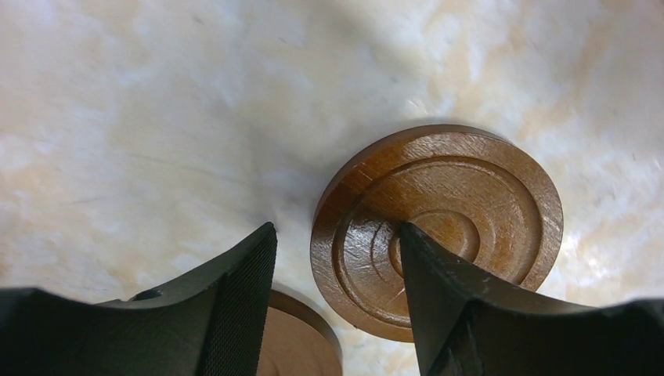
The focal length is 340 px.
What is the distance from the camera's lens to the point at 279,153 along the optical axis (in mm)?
139

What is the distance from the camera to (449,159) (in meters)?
0.134

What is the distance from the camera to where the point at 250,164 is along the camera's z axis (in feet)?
0.463

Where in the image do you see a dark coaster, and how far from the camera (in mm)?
(478, 196), 141 mm

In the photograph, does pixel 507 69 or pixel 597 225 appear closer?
pixel 507 69

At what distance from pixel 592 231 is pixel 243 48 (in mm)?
173

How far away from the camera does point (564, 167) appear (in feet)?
0.471

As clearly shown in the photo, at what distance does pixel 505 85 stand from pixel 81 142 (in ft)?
0.558

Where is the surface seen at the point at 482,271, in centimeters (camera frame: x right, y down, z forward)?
(4.0, 2.3, 9.4)

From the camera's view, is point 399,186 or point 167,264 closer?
point 399,186

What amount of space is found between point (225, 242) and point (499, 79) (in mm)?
135

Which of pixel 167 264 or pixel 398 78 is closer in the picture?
pixel 398 78

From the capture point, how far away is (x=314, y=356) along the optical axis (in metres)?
0.177

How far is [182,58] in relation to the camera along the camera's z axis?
4.85 inches

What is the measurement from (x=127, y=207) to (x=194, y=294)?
0.099 metres

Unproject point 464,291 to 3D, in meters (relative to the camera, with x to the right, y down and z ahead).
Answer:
(0.029, 0.024, 0.078)

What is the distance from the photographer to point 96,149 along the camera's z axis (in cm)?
13.7

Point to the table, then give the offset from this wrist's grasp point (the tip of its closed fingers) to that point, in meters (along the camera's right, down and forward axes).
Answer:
(156, 117), offset (-0.071, -0.047, -0.017)

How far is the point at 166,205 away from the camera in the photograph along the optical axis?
0.149 meters
